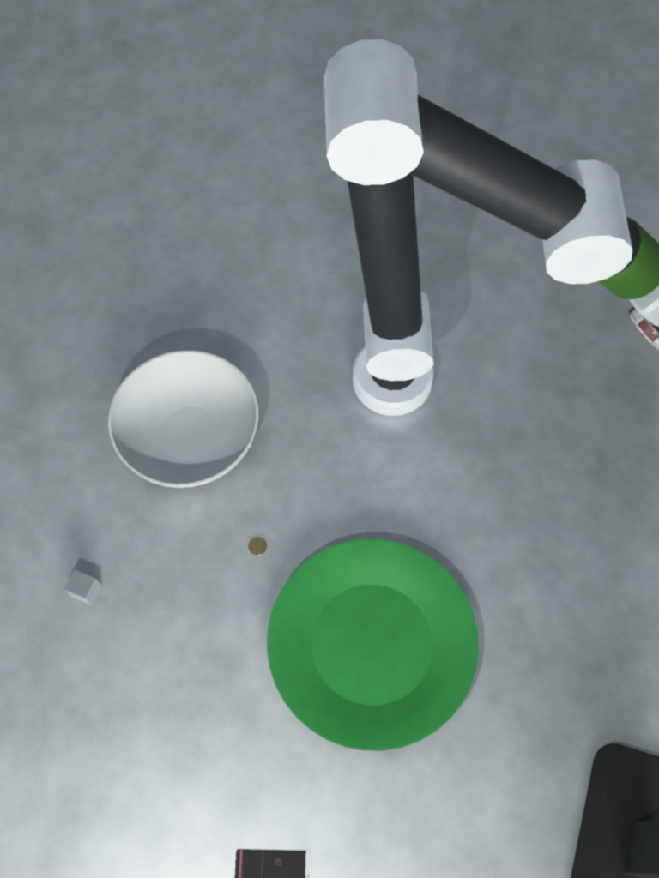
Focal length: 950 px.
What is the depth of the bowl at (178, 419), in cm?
126.5
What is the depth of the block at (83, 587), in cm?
123.5
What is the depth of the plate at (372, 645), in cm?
117.1
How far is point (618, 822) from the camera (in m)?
1.107
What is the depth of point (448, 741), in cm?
115.3
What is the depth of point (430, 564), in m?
1.221
